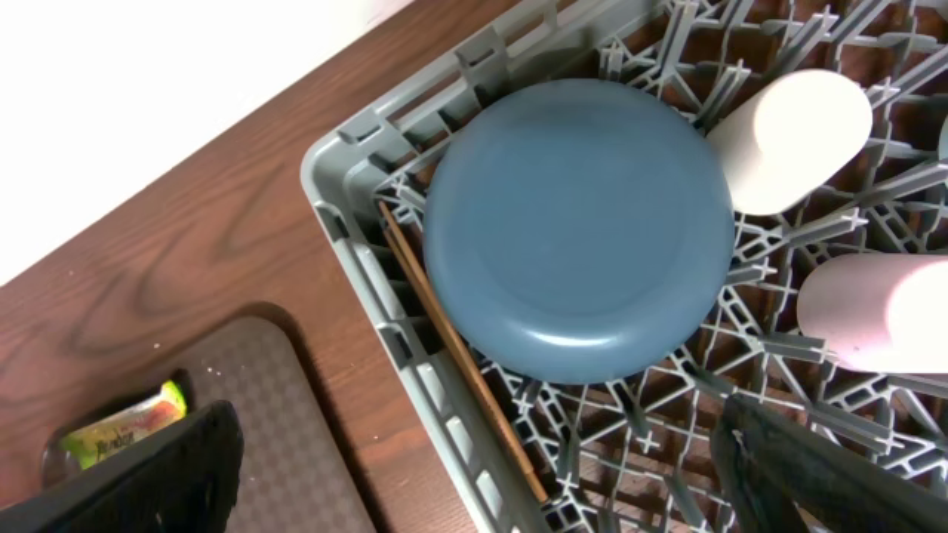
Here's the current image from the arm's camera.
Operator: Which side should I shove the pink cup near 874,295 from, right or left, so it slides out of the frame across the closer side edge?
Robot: left
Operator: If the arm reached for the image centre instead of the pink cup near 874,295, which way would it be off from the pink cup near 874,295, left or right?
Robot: left
